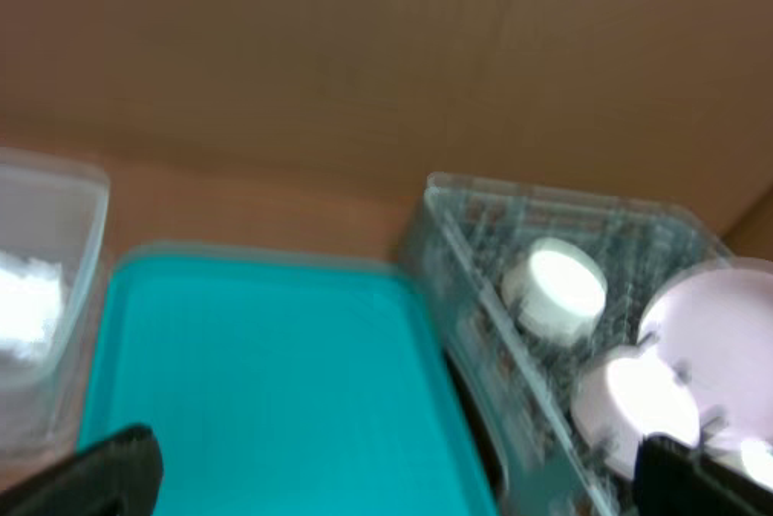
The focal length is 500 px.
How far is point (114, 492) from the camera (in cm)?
8.1
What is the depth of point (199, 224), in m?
0.533
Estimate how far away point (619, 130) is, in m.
0.718
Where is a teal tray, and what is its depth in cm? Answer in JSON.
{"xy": [270, 359], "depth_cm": 44.3}
